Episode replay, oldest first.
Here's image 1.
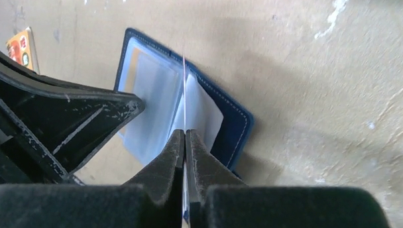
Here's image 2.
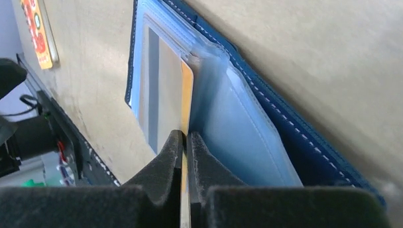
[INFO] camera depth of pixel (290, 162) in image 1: 0.181 m
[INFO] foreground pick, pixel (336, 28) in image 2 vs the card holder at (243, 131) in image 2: Pixel (336, 28) in image 2
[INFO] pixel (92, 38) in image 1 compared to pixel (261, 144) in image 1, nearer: Pixel (261, 144) in image 1
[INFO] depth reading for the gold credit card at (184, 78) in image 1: 0.217 m
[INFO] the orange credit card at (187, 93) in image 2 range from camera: 0.134 m
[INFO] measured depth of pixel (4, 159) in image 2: 0.385 m
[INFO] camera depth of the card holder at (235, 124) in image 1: 0.195 m
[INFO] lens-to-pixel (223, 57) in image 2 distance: 0.121 m
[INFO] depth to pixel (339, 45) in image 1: 0.153 m
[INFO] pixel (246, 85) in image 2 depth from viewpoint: 0.114 m
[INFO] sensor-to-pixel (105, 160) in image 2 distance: 0.330 m
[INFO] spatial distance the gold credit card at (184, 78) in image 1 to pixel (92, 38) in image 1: 0.149 m
